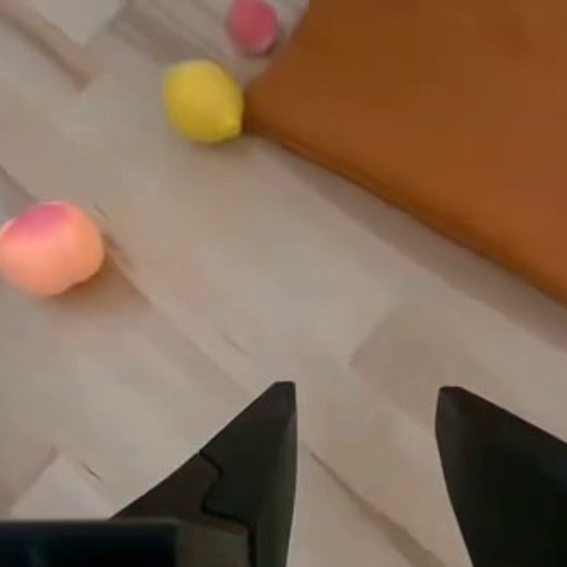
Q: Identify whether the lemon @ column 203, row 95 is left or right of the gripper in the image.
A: Left.
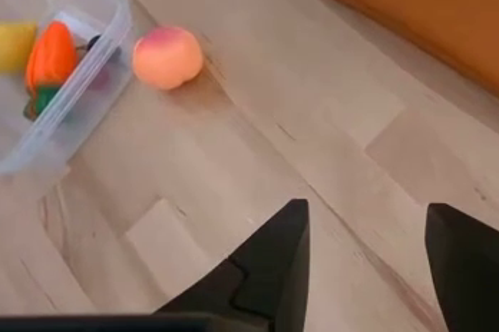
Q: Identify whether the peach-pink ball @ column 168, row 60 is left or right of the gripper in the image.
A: Left.
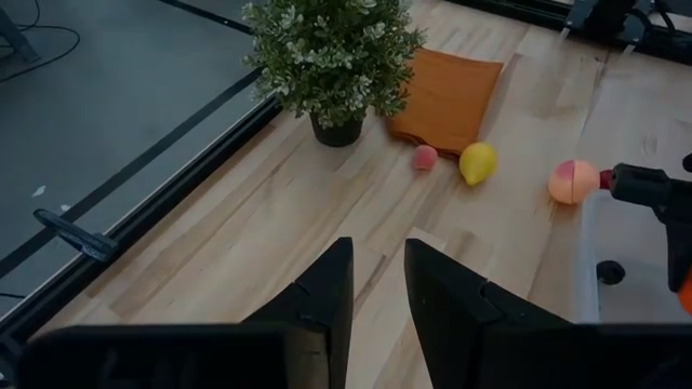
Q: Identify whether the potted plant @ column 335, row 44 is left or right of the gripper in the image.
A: Left.
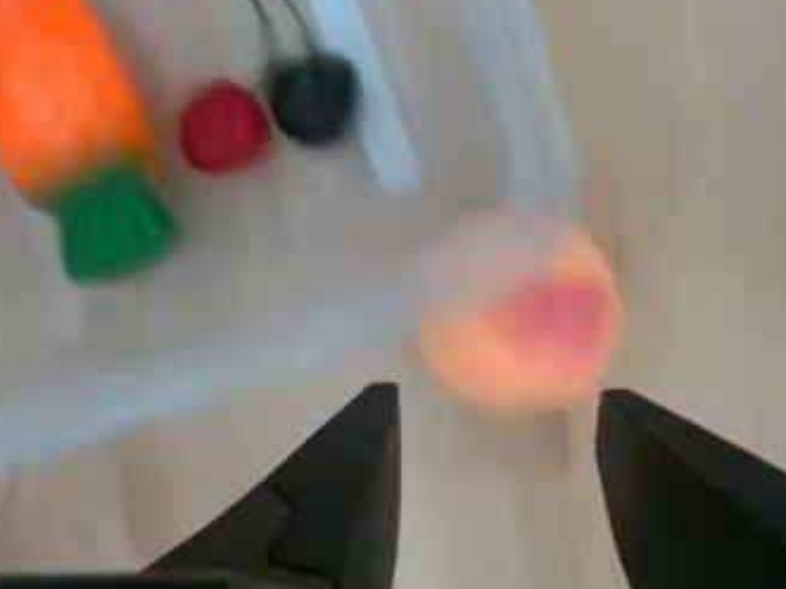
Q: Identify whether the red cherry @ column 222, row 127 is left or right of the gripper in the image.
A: Left.
